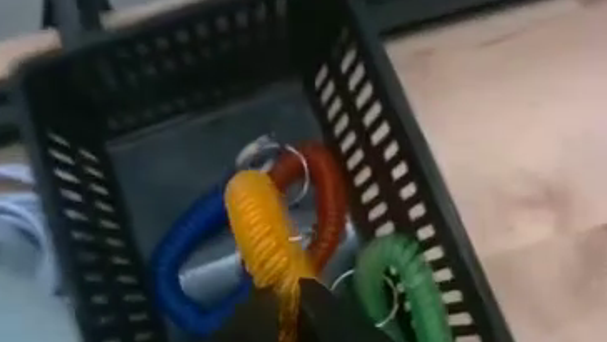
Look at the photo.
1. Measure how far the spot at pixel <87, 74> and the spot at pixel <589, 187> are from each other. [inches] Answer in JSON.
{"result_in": 7.6}
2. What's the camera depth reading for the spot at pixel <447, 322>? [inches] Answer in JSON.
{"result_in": 6.5}
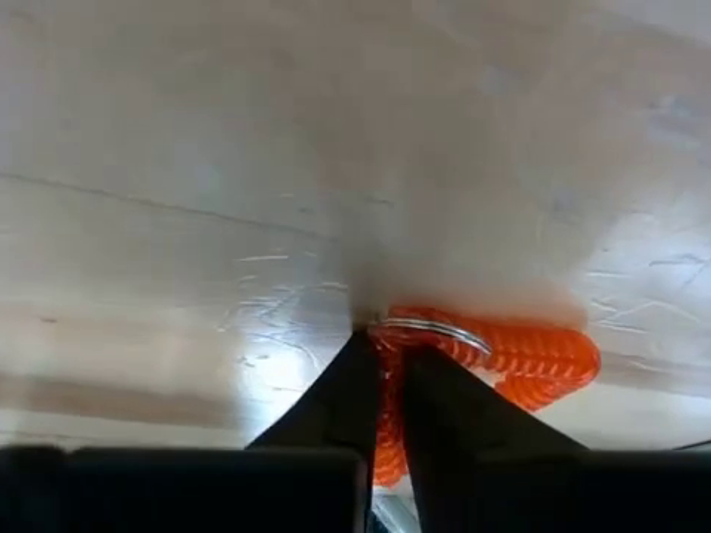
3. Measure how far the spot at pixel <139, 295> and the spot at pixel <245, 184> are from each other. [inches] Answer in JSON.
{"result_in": 1.5}
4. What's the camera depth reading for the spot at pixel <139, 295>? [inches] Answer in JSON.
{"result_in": 3.3}
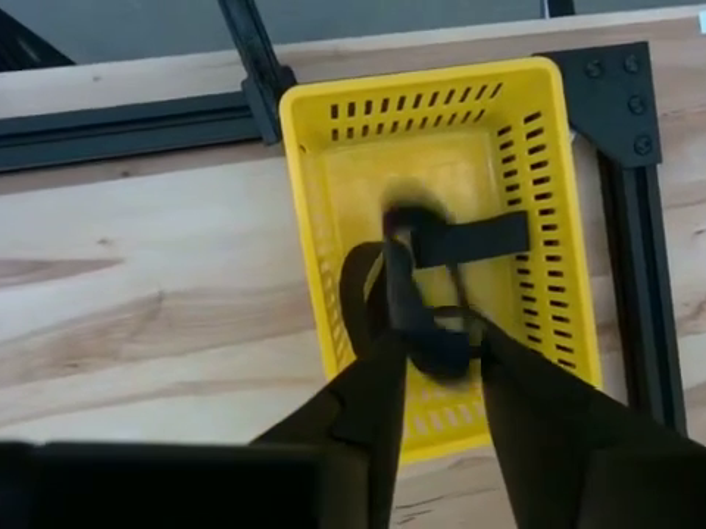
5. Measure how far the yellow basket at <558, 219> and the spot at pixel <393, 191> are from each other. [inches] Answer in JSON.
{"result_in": 3.2}
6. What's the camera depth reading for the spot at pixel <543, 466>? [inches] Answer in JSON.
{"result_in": 2.7}
